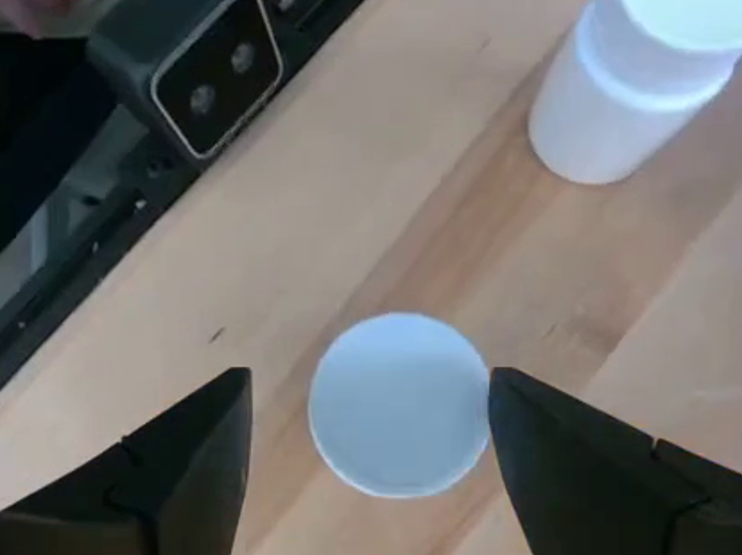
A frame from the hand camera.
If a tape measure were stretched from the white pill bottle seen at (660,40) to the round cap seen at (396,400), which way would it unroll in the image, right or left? left
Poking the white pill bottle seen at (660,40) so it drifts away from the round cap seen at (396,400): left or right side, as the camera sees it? left
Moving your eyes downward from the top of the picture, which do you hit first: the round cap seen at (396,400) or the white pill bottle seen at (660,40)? the white pill bottle
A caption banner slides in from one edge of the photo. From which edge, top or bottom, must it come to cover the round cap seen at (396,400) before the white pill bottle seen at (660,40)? bottom
